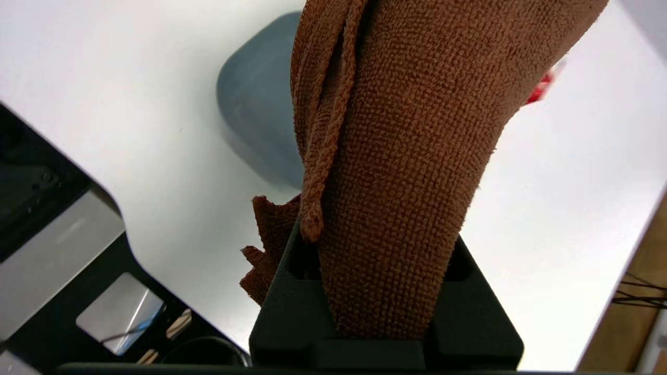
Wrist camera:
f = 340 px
Question: From the camera, how far is the point at (155, 209)?
a. 13.5 cm b. 25.0 cm
Answer: b.

Question: Which object has the greater depth, the point at (177, 158) or the point at (110, 326)?
a. the point at (110, 326) b. the point at (177, 158)
Answer: a.

Question: Find the distance between the point at (613, 130) and the camera.
a. 83.8 cm b. 20.7 cm c. 41.7 cm
Answer: c.

Question: What distance is the point at (121, 119) from the camera at?
a. 45.3 cm b. 24.9 cm c. 82.4 cm d. 13.7 cm
Answer: b.

Question: Please verify whether the lens is less than 20 cm from the point at (483, 240).
a. No b. Yes
Answer: a.

Question: Measure the straight-line distance from the point at (121, 119) to the point at (110, 326).
a. 46.4 cm b. 223.5 cm c. 101.8 cm d. 21.1 cm
Answer: d.

Question: Checking: how far is the point at (201, 109) from my camera right now?
a. 26.7 cm b. 18.9 cm
Answer: a.

Question: Compute the norm of the vector from the point at (177, 158) to the point at (201, 109).
a. 2.1 cm b. 4.3 cm c. 8.8 cm
Answer: b.

